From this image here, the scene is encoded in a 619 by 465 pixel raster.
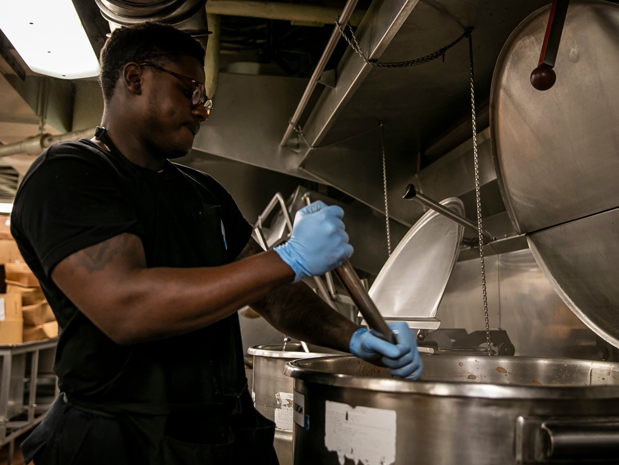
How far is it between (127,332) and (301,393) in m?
0.33

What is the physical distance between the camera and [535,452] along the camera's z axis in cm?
71

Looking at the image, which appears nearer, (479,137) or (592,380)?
(592,380)

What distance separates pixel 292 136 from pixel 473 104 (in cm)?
147

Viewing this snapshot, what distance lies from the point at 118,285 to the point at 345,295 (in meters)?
2.04

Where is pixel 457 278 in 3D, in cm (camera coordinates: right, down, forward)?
(65, 20, 237)

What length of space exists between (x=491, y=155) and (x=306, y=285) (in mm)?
887

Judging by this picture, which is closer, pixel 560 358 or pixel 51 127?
pixel 560 358

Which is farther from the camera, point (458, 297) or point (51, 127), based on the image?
point (51, 127)

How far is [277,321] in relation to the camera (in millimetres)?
1279

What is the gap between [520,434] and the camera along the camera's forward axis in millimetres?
709

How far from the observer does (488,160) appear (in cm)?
180

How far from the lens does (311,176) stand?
2.73 metres

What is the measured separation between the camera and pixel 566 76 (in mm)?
1040

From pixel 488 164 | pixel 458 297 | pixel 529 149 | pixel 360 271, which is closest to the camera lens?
pixel 529 149

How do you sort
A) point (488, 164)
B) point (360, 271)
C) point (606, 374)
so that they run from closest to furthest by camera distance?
point (606, 374) → point (488, 164) → point (360, 271)

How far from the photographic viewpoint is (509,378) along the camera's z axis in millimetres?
1183

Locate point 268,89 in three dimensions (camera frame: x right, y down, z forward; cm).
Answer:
(-23, -79, 295)

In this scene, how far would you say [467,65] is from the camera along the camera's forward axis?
162cm

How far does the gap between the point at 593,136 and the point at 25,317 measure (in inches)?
177

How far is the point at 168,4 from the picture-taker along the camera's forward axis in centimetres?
165

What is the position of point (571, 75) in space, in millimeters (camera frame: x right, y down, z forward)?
(501, -299, 1028)

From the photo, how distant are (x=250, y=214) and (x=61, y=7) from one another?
185cm
